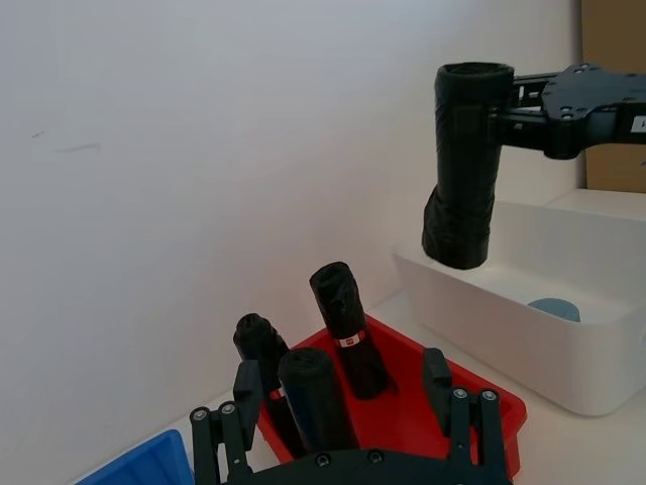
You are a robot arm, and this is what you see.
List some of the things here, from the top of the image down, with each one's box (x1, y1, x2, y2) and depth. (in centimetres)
1. brown cardboard box: [581, 0, 646, 193], 71.3 cm
2. white plastic bin: [394, 203, 646, 415], 47.8 cm
3. blue-gray round object: [528, 298, 580, 322], 38.3 cm
4. red plastic bin: [258, 316, 527, 478], 41.2 cm
5. blue plastic bin: [77, 429, 194, 485], 39.0 cm

